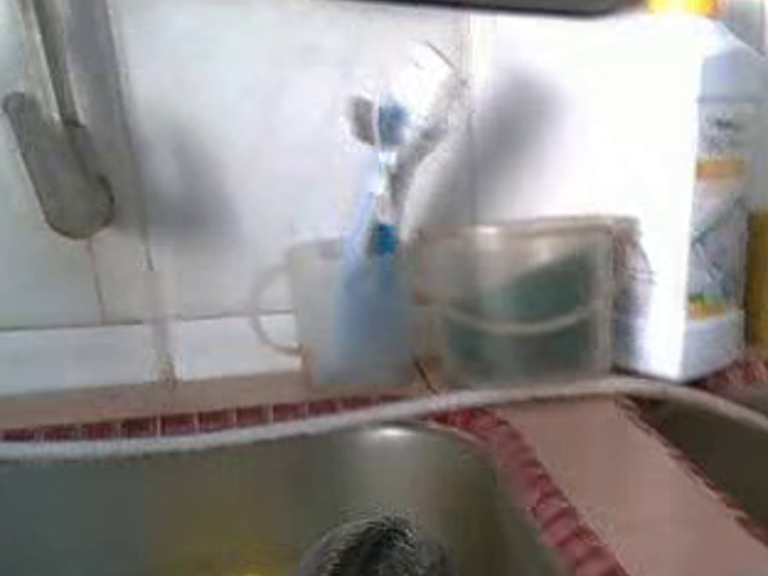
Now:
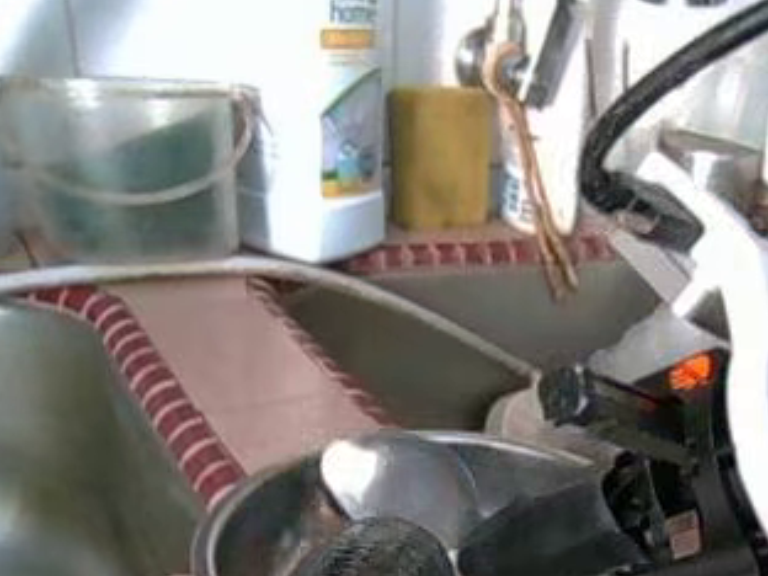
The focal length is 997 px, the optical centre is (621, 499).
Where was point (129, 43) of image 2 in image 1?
[522, 190]
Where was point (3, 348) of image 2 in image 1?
[403, 468]
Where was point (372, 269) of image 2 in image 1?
[730, 385]
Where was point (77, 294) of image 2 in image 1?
[470, 417]
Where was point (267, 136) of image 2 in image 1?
[641, 264]
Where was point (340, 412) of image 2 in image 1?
[725, 534]
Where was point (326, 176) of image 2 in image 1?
[692, 298]
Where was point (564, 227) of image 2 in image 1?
out of view
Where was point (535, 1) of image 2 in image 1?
out of view
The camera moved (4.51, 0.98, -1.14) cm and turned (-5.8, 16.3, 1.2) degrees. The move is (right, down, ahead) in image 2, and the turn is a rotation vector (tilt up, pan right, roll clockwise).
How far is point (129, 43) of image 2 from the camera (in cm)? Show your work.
Match in image 1: (522, 190)
Lens distortion: small
With the camera's turn undone = (522, 190) rotated by (5.8, -16.3, -1.2) degrees = (200, 52)
Parallax in x = 200 - 129 = 71 px
Pixels from centre = 200 - 621 = -421 px
Depth = (focal length · move right - pixels from centre · move ahead) / parallax = (997 · 4.51 - (-421) · (-1.14)) / 71 = (4496.47 - 479.94) / 71 = 4016.53 / 71 = 56.6 cm
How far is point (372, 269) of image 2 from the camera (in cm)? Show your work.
Match in image 1: (730, 385)
Lens distortion: small
With the camera's turn undone = (730, 385) rotated by (5.8, -16.3, -1.2) degrees = (440, 280)
Parallax in x = 440 - 372 = 68 px
Pixels from centre = 440 - 621 = -181 px
Depth = (focal length · move right - pixels from centre · move ahead) / parallax = (997 · 4.51 - (-181) · (-1.14)) / 68 = (4496.47 - 206.34) / 68 = 4290.13 / 68 = 63.1 cm
